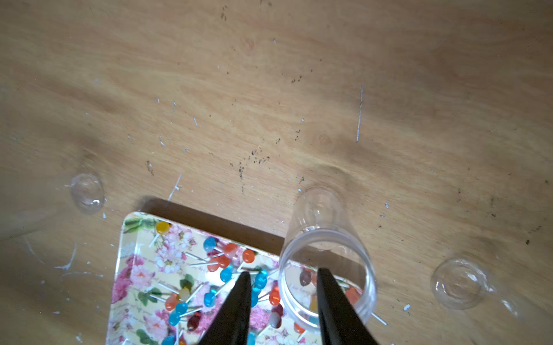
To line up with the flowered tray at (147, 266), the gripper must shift left.
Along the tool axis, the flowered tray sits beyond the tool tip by 11 cm.
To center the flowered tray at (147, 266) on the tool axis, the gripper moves 17 cm to the left and 13 cm down.
